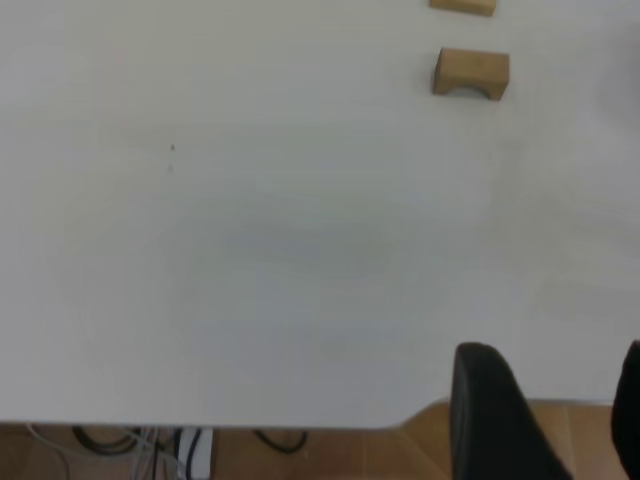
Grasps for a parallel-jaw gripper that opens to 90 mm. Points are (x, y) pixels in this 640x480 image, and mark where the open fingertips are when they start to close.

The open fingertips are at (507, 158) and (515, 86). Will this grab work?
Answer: No

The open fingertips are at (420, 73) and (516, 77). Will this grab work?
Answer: Yes

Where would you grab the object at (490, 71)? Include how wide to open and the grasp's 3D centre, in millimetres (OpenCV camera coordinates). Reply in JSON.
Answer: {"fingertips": [[463, 117], [472, 48]], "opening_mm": 76, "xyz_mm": [128, -150, 558]}

